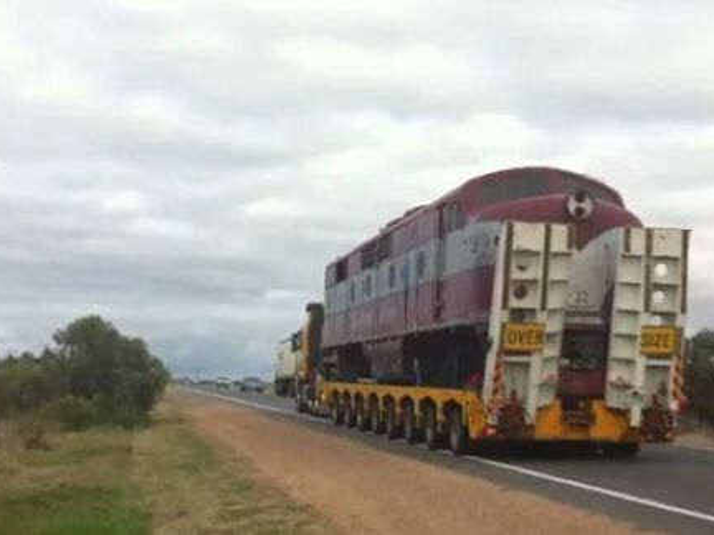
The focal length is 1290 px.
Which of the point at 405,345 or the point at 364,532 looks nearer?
the point at 364,532

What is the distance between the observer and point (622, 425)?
71.2 feet

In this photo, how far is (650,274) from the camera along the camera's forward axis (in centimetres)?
2118

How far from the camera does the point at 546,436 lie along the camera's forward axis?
21.5 metres

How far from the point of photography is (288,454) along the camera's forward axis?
952 inches

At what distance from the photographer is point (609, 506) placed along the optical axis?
14.6m

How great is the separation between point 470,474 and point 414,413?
7866mm

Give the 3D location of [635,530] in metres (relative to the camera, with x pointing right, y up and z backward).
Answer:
(2.66, -2.52, -12.27)

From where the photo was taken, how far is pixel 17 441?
3033 cm

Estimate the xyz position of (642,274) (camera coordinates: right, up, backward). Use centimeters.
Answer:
(471, -12, -2117)

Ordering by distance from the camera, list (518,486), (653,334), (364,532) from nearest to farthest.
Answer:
(364,532), (518,486), (653,334)

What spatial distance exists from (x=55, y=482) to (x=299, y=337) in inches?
1131

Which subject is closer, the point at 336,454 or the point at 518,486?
the point at 518,486

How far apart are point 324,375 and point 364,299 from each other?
272 inches

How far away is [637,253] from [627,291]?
0.65 m

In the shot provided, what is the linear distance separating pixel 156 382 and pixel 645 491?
2965 centimetres

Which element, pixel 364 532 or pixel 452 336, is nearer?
pixel 364 532

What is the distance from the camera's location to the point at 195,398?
74.3 m

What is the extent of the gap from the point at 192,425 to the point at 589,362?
18.9 meters

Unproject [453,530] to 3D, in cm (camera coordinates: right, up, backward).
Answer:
(93, -253, -1237)

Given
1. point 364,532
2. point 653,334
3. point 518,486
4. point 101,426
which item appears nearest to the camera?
point 364,532

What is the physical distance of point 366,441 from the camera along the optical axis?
92.9 feet

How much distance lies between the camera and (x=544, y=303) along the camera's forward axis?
21.0 m
